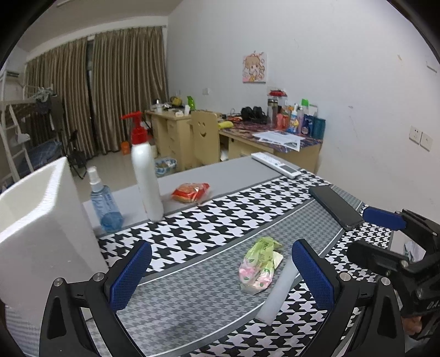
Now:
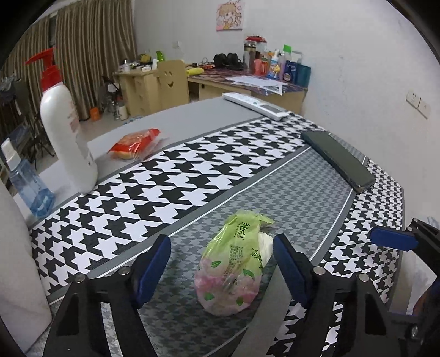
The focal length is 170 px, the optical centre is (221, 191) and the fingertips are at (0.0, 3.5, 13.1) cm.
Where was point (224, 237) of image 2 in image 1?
[256, 247]
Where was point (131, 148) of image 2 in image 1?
[190, 196]
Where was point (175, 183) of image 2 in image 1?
[222, 222]
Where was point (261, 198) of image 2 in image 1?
[276, 234]
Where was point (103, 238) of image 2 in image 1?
[174, 251]
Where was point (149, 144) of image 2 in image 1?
[203, 194]
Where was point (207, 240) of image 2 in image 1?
[243, 255]
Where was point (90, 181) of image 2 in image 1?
[161, 214]
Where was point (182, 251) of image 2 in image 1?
[229, 260]
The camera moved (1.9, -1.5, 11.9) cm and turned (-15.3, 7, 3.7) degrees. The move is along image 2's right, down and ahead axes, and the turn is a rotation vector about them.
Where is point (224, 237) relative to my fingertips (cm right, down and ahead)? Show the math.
Same point in image 1: (256, 247)
Lens distortion: too large to triangulate
Depth ≈ 10.4 cm
Right of the camera = (x - centre x) * depth / focal length = (224 - 221) * 10.4 / 170 = 0.2 cm
Down from the camera = (y - centre y) * depth / focal length = (237 - 191) * 10.4 / 170 = 2.8 cm
Offset = (right, down, depth) - fingertips = (0.2, 2.8, 10.4) - (0.0, 3.5, 13.1) = (0.2, -0.7, -2.7) cm
Between the fingers? maybe
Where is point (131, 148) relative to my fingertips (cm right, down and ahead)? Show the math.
Same point in image 1: (190, 196)
Lens distortion: too large to triangulate
Depth ≈ 20.9 cm
Right of the camera ≈ -12.6 cm
Down from the camera ≈ -6.0 cm
Offset = (right, down, depth) - fingertips = (-12.6, -6.0, 20.9) - (0.0, 3.5, 13.1) = (-12.6, -9.5, 7.8) cm
Between the fingers? no
